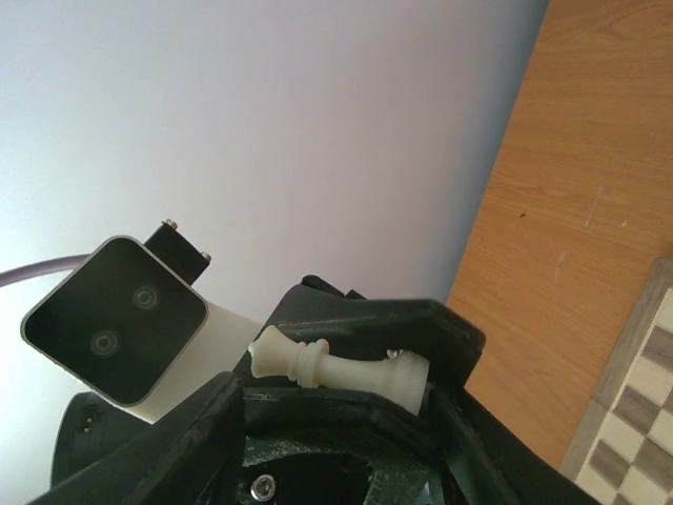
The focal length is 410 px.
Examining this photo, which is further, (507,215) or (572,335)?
(507,215)

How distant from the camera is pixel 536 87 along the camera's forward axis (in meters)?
0.53

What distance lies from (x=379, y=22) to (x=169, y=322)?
1.685 ft

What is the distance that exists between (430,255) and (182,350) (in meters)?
0.58

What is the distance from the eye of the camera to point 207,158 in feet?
1.72

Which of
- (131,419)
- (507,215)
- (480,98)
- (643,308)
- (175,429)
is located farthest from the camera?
(480,98)

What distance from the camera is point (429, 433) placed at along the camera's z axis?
2.84 inches

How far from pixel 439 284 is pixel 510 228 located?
0.620ft

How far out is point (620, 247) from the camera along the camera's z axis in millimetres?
404

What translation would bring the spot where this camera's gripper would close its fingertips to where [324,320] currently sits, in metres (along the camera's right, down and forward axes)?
(-0.004, -0.016, 0.011)

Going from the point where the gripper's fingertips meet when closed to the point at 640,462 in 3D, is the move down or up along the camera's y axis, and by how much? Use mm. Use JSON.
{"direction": "down", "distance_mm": 143}

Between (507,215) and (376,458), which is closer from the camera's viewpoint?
(376,458)

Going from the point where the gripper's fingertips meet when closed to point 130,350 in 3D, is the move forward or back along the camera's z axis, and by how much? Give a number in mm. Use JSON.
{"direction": "forward", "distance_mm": 32}

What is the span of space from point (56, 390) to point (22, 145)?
0.33 metres

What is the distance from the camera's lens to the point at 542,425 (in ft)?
1.52

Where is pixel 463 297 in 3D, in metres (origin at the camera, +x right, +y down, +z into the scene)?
(0.189, 0.068, 0.617)

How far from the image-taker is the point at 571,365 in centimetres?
43.8

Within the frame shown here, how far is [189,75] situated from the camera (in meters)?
0.48

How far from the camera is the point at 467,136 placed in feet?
2.03

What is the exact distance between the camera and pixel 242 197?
1.815 feet

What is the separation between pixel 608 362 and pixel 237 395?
1.336 ft

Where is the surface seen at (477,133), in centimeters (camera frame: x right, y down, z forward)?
(21.4, -18.0, 62.2)

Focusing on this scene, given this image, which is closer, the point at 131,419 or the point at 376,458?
the point at 376,458

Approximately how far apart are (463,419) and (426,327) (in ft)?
0.06

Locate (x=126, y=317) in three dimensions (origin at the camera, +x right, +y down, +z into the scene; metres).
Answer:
(-0.066, 0.020, 0.128)

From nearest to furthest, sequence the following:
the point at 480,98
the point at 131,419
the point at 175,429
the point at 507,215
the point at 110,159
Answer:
the point at 175,429, the point at 131,419, the point at 110,159, the point at 507,215, the point at 480,98

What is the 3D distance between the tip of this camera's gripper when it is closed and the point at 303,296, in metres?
0.05
